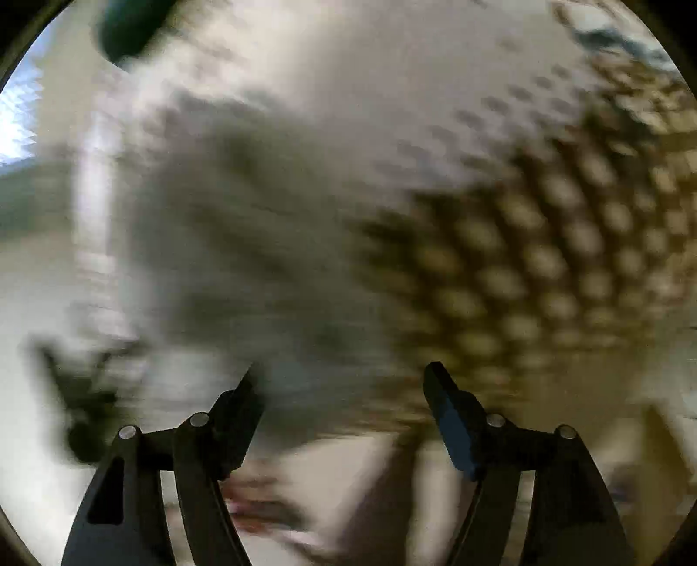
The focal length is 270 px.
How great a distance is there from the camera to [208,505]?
0.128 ft

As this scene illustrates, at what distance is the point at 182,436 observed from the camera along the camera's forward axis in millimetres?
60
